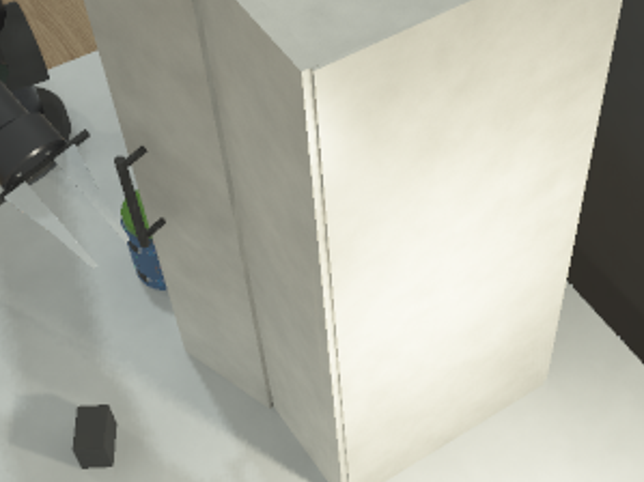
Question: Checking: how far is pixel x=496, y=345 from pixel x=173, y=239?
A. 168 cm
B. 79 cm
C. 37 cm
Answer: C

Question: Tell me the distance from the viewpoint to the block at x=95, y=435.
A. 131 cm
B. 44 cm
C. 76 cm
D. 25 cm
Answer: A

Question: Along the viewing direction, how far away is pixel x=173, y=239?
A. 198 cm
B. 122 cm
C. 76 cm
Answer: B

